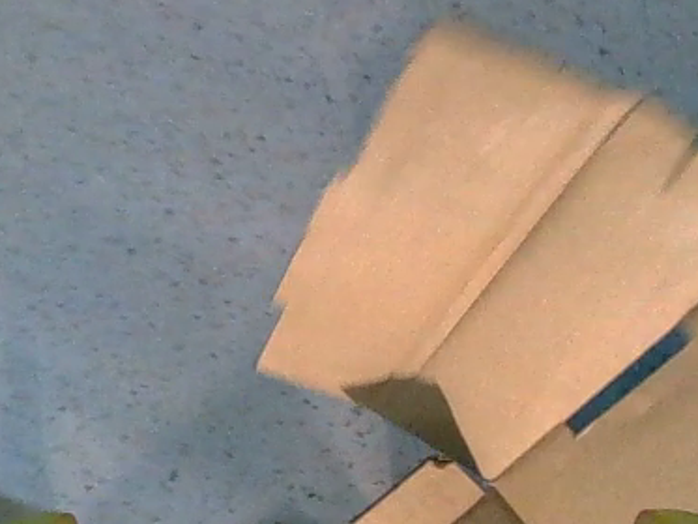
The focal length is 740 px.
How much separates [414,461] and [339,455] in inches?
1.21

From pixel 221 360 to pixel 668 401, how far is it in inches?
7.18

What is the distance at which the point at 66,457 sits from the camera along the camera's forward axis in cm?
32.6

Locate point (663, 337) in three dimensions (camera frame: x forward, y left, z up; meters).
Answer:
(0.281, -0.121, -0.029)

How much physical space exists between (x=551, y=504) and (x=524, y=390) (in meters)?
0.044

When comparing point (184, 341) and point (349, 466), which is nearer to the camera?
point (349, 466)

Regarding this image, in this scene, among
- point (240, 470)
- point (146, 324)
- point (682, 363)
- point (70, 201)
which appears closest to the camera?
point (682, 363)

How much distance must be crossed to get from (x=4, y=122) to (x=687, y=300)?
0.337 meters

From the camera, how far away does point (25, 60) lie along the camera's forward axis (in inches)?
15.29

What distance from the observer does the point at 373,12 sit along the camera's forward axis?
0.347 metres

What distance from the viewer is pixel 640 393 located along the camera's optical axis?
0.278 meters

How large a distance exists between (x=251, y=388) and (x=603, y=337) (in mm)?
146

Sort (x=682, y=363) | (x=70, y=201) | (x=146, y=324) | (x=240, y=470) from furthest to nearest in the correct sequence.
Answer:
(x=70, y=201) → (x=146, y=324) → (x=240, y=470) → (x=682, y=363)

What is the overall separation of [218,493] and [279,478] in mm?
28

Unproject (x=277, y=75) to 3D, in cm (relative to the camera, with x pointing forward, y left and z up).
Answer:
(35.0, 3.4, 8.8)

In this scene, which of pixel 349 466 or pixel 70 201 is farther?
pixel 70 201

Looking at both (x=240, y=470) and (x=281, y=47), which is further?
(x=281, y=47)

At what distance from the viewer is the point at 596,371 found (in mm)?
282

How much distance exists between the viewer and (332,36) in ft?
1.142

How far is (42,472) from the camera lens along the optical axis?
1.072ft

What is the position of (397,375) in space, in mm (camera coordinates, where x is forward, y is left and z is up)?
(306, -20, -48)

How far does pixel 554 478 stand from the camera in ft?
0.910

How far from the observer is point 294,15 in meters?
0.356
